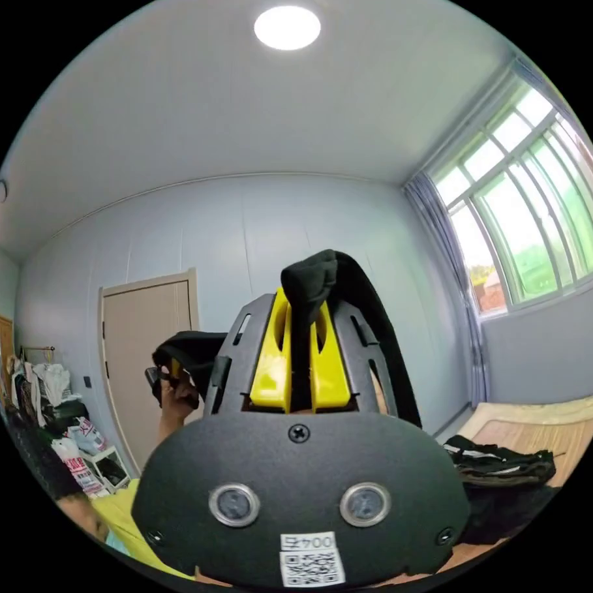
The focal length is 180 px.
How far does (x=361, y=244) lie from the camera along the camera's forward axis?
1.677 metres

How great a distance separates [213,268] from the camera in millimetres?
1361

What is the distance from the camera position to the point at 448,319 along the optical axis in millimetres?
1629

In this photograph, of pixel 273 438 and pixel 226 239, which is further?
pixel 226 239

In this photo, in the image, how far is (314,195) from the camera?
1.770 meters

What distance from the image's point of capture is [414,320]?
1546 mm

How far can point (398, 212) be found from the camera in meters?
1.948

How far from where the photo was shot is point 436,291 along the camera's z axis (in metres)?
1.696

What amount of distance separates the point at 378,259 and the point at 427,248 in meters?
0.874

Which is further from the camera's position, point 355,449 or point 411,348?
point 411,348

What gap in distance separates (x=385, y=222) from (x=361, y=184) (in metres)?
0.618

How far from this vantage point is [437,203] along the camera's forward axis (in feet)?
5.368

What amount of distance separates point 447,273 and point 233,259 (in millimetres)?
2363

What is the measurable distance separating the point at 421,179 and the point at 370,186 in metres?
0.728

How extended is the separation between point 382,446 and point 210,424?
0.054 meters

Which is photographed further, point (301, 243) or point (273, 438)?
point (301, 243)

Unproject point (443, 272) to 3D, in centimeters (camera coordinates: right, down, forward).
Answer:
(180.6, -29.8, 176.8)

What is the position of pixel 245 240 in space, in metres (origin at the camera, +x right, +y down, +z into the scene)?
(-0.439, -0.480, 1.478)

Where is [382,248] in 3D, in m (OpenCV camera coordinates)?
(0.893, -0.503, 1.717)

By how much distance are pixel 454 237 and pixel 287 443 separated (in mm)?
2447

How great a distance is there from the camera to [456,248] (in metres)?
1.525
